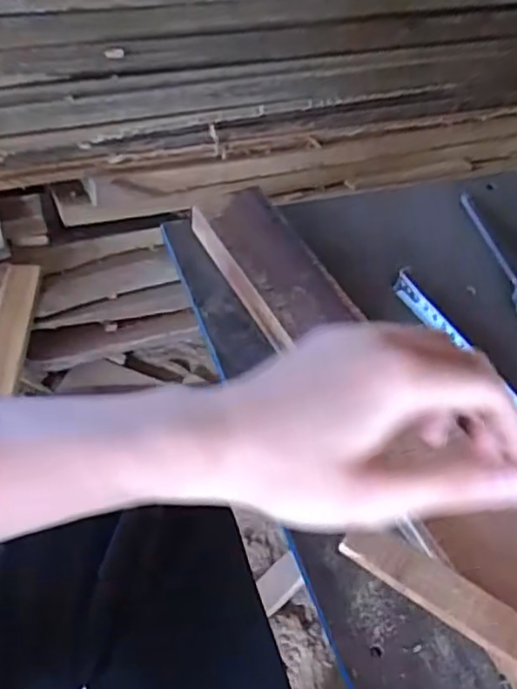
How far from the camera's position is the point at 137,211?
1.265 meters

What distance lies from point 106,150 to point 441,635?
1129 millimetres

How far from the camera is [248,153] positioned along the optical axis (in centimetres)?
130.6

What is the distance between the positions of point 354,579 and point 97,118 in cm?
111.1

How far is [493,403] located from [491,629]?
0.113m

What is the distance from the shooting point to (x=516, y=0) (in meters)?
1.353

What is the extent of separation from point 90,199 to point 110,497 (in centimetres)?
103.6

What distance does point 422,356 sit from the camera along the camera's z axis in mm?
273

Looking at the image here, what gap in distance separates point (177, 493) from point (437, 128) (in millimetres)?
1286

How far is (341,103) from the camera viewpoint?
1344mm

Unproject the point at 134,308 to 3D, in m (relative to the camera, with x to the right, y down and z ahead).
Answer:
(-0.232, -0.052, 1.274)

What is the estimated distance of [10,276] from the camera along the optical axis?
122.7 cm

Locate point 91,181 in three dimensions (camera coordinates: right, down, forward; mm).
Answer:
(-299, -274, 1267)

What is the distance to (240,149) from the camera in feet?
4.283

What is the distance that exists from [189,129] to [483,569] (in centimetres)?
111.6

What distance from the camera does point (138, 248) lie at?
4.432 ft

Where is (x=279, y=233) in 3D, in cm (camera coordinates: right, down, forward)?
(1.6, -7.1, 48.6)

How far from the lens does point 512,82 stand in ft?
4.547
